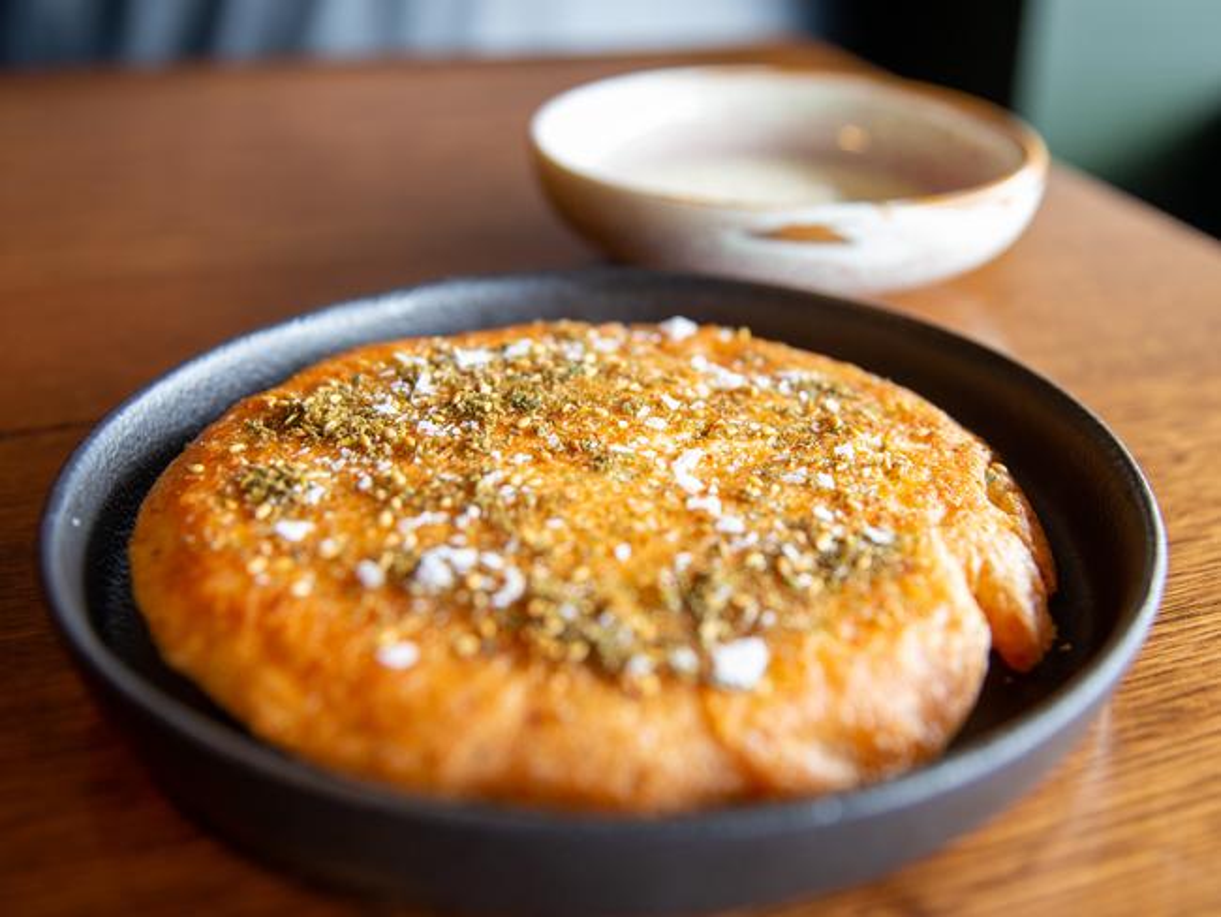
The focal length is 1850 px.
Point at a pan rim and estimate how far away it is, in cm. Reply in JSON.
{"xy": [594, 823], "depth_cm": 28.4}
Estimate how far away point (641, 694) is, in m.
0.311
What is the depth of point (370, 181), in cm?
61.5
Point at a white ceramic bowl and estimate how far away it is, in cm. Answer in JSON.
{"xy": [788, 175], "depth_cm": 57.3}
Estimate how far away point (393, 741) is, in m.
0.307
